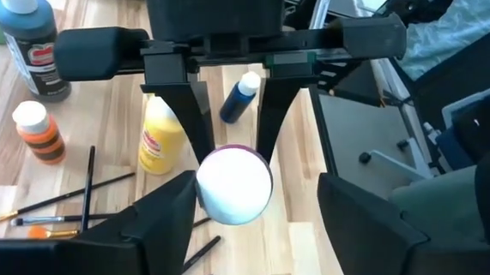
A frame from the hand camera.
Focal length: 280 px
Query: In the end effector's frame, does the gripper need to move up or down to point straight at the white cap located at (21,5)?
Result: Up.
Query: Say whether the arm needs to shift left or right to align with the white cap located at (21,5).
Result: Left.
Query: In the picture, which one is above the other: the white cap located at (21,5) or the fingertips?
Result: The white cap located at (21,5).
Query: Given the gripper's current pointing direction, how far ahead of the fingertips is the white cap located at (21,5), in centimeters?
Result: Approximately 19 centimeters.
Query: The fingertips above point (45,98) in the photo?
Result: No.
